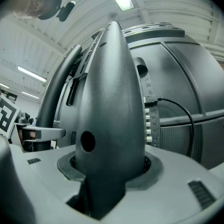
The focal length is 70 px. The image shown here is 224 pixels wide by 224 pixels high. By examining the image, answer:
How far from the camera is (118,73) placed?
0.073 meters

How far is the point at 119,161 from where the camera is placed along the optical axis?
0.054 meters

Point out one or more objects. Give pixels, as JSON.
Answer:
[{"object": "cable", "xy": [186, 110]}]

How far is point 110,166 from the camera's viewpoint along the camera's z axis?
0.054m

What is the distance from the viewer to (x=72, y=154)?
0.214ft

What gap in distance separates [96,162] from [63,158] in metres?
0.039

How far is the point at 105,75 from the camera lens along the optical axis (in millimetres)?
73

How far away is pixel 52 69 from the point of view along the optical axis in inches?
55.01

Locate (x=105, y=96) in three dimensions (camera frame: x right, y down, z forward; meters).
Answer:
(-0.007, -0.016, 0.068)

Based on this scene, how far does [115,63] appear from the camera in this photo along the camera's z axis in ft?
0.246

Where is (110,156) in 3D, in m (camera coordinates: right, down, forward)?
(-0.001, 0.041, 0.054)

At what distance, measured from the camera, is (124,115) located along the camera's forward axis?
0.062 metres
